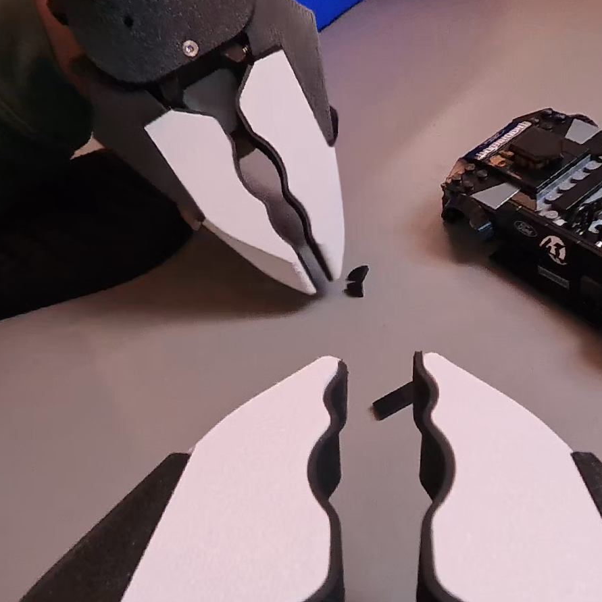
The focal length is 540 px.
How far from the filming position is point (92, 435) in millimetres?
263

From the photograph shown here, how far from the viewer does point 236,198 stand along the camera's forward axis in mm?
247

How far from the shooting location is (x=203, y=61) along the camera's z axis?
247mm

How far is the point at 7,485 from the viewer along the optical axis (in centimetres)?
26.1

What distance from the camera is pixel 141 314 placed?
31.2cm

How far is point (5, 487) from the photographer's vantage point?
0.260 metres

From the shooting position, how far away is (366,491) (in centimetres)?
19.1

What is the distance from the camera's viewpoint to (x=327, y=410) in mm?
104

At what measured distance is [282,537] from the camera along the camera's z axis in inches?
2.95
